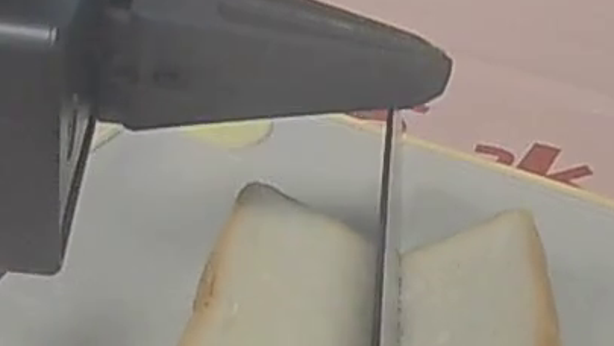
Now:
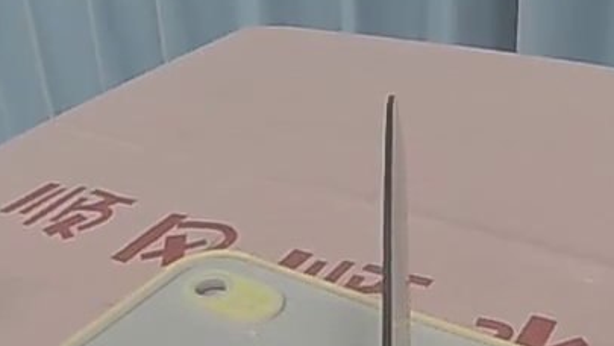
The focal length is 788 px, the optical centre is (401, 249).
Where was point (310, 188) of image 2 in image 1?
hidden
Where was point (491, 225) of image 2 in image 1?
[494, 55]
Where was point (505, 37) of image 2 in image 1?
out of view
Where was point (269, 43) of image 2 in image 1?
out of view
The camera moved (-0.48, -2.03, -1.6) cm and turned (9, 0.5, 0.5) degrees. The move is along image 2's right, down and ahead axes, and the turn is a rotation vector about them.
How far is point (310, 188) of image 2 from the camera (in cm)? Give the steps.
In image 1: hidden, so can't triangulate
Depth ≈ 39.9 cm
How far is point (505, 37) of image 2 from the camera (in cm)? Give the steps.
In image 1: out of view, so can't triangulate
Depth ≈ 109.8 cm
